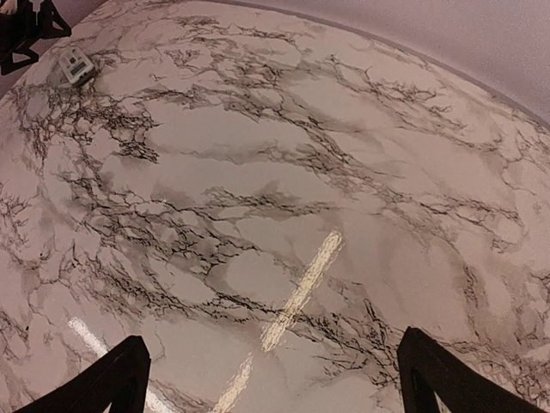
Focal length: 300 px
(1) Next, the distance between the spot at pixel x=187, y=211 and the spot at pixel x=201, y=396. I need it in centimetres.
Solution: 17.3 centimetres.
(2) The spot at pixel x=255, y=44 is how far from the camera? I need it in centimetres.
Solution: 38.5 centimetres.
(3) how far past the spot at pixel x=142, y=350 is the spot at pixel x=83, y=336, depth-wise
I need it in centimetres.
Solution: 14.8 centimetres.
(4) Need to know if the spot at pixel x=85, y=163 is further from the camera than the spot at pixel x=201, y=396.
Solution: Yes.
